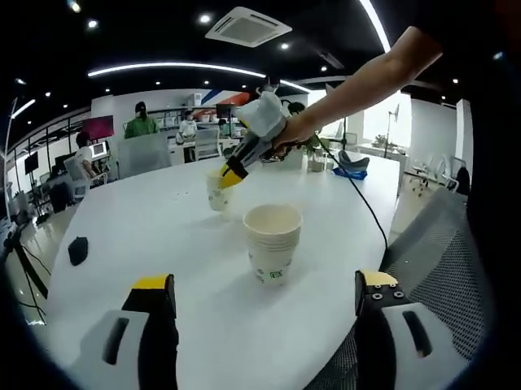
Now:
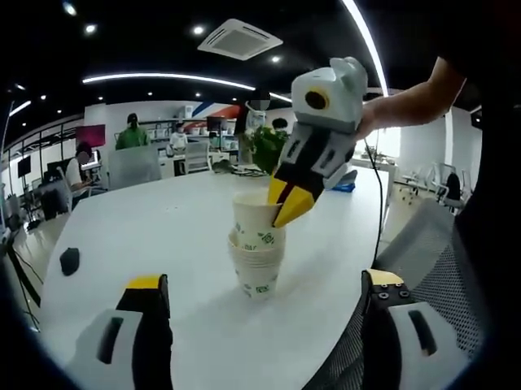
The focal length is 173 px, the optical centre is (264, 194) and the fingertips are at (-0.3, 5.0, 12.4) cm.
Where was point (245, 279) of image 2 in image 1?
[258, 264]
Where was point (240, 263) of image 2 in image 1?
[254, 247]
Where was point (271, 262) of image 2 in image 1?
[285, 245]
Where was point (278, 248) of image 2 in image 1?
[292, 231]
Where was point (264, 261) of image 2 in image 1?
[278, 245]
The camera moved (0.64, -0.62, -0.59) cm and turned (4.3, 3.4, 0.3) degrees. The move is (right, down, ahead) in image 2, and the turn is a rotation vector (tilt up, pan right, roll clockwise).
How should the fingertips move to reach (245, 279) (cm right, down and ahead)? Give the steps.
In image 1: (258, 264)
Lens distortion: small
Without the rotation = (258, 264) rotated by (-4.3, -3.4, -0.3) degrees = (248, 280)
Disparity in x = 248 - 245 = 3 px, too small to triangulate
Depth: about 20.6 cm
Right of the camera: about -2.5 cm
Down from the camera: about 11.2 cm
From the fingertips = (right, down, depth) - fingertips = (-2.5, 11.2, 20.6) - (-0.3, 5.0, 12.4) = (-2.2, 6.2, 8.2) cm
Between the fingers? no
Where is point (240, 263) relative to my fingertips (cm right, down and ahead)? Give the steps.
In image 1: (254, 247)
Lens distortion: small
Without the rotation = (254, 247) rotated by (-4.3, -3.4, -0.3) degrees = (244, 262)
Disparity in x = 244 - 240 = 4 px, too small to triangulate
Depth: about 19.5 cm
Right of the camera: about -2.8 cm
Down from the camera: about 8.4 cm
From the fingertips = (right, down, depth) - fingertips = (-2.8, 8.4, 19.5) - (-0.3, 5.0, 12.4) = (-2.5, 3.4, 7.1) cm
Between the fingers? no
